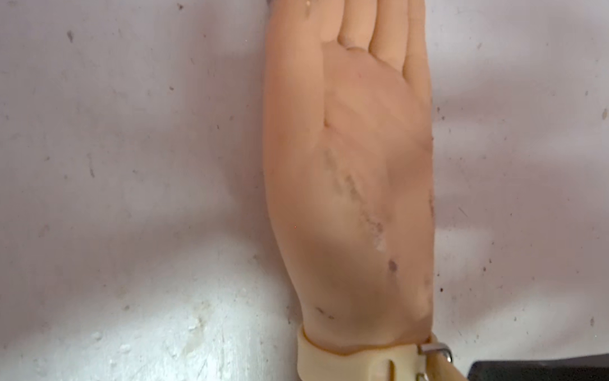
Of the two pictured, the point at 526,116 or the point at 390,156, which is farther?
the point at 526,116

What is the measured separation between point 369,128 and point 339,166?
0.065 ft

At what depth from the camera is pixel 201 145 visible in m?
0.13

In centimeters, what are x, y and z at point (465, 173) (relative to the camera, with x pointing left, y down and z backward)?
(-8.2, -0.7, -20.1)

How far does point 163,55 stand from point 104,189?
1.76 inches

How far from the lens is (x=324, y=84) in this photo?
0.405 feet

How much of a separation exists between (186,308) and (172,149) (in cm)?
5.4

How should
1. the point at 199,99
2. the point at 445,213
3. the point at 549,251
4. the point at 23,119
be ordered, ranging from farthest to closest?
the point at 549,251
the point at 445,213
the point at 199,99
the point at 23,119

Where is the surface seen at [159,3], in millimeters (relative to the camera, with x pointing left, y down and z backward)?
(47, -56, -121)

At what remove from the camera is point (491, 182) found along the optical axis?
21.2 cm

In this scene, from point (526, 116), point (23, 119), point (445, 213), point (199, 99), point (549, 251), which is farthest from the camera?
point (549, 251)

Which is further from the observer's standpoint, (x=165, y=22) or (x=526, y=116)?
(x=526, y=116)

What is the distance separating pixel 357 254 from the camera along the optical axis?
4.84 inches

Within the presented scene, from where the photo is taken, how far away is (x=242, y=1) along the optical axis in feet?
0.44

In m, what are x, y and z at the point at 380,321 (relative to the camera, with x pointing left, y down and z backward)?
(-0.026, 0.042, -0.129)

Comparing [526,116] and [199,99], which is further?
[526,116]

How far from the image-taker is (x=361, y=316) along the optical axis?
0.13 m

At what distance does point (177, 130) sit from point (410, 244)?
3.50 inches

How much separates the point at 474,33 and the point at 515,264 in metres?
0.12

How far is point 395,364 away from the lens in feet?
0.43

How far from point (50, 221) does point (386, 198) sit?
107 millimetres

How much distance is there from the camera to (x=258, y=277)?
14.7cm

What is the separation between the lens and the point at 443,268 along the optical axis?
0.652 ft
